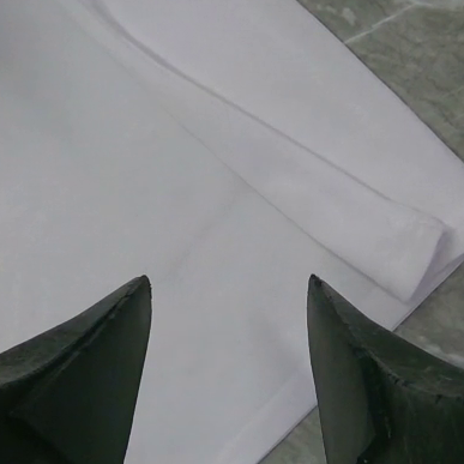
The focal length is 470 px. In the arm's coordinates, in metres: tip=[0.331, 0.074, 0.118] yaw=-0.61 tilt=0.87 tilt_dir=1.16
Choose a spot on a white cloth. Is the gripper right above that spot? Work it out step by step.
White cloth: pixel (83, 119)
Where the gripper would land: (281, 259)
Offset right in the image: about -0.117 m
Offset up in the image: about 0.080 m
Image right, in the arm's axes = (cos(yaw), sin(yaw)) = (cos(-0.61), sin(-0.61)) = (0.820, -0.573)
Image up, in the arm's axes = (-sin(yaw), cos(yaw)) = (0.573, 0.820)
Move = offset right * image right + offset up * image up = -0.117 * (0.820, -0.573) + 0.080 * (0.573, 0.820) = (-0.050, 0.133) m
New position = tip + move = (0.331, 0.074) + (-0.050, 0.133) = (0.281, 0.207) m
Distance to move = sqrt((-0.050)^2 + 0.133^2) = 0.142 m
Lined up (within 0.02 m)? 0.142 >= 0.02, so no
